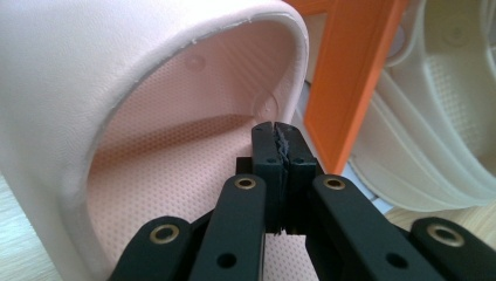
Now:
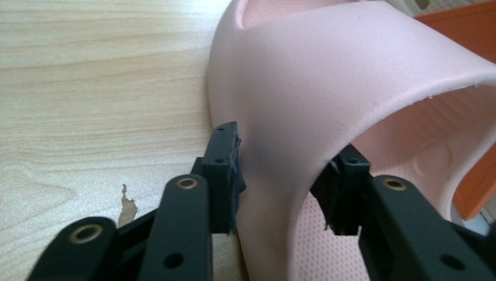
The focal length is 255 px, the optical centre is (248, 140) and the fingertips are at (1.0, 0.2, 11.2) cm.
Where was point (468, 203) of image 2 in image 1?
[333, 153]
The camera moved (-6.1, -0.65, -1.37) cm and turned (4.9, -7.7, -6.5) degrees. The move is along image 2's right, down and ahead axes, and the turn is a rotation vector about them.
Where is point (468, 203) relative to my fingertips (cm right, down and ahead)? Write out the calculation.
Same point in image 1: (333, 153)
Lens distortion: small
Corrected for the turn = (333, 153) rotated by (-4.9, 7.7, 6.5) degrees = (371, 189)
Disparity in x = 371 − 468 = -97 px
Pixels from centre = 371 − 248 = 123 px
Depth = (focal length × move right − pixels from centre × move ahead) ÷ disparity = (255 × (-6.1) − 123 × (-1.37)) ÷ (-97) = (-1555.5 − (-168.51)) ÷ (-97) = -1386.99 ÷ (-97) = 14.3 cm
Right of the camera ≈ 12.5 cm
Down from the camera ≈ 3.5 cm
Offset = (right, down, depth) − fingertips = (12.5, 3.5, 14.3) − (1.0, 0.2, 11.2) = (11.5, 3.3, 3.1) cm
Would the fingertips close on that exact spot? no
